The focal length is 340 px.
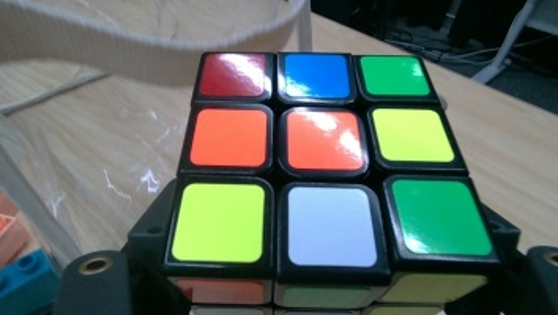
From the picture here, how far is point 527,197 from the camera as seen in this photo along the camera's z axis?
0.919ft

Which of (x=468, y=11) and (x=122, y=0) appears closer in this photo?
(x=122, y=0)

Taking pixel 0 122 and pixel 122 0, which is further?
pixel 122 0

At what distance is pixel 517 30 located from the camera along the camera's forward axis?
5.150 ft

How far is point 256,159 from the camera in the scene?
0.08 meters

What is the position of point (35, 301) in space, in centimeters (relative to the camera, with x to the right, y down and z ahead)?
(-13.6, 8.1, 18.7)

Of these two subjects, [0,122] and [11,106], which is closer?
[0,122]

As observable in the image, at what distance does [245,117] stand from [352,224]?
0.118 ft

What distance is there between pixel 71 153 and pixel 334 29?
37.0cm

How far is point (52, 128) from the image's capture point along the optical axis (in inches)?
12.06

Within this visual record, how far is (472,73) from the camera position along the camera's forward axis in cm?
168.3

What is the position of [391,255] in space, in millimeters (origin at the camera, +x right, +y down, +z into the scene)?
(21, 18, 63)

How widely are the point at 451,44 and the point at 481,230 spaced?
2.15 metres

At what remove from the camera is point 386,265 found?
62 millimetres

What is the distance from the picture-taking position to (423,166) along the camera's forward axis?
0.243 ft

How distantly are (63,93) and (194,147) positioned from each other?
1.106 ft

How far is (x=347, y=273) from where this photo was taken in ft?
0.20
